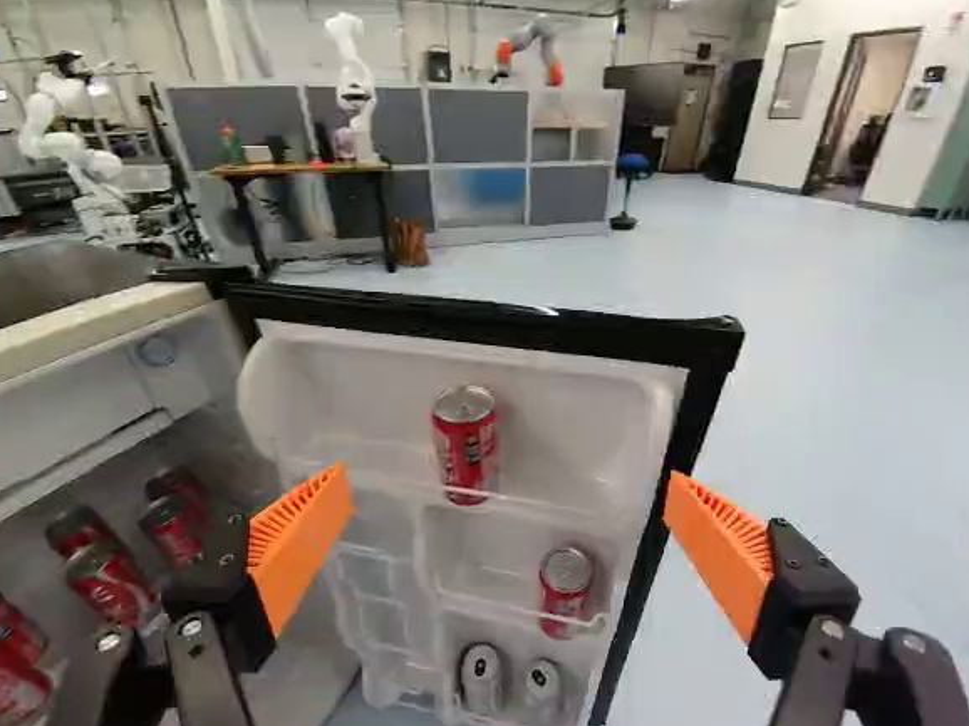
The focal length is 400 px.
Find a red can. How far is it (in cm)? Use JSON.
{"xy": [465, 443], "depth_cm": 33.8}
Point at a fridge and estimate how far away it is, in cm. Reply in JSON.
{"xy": [94, 331], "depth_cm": 31.7}
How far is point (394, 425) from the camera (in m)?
0.422
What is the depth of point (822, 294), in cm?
274.5
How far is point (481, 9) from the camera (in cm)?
663.2
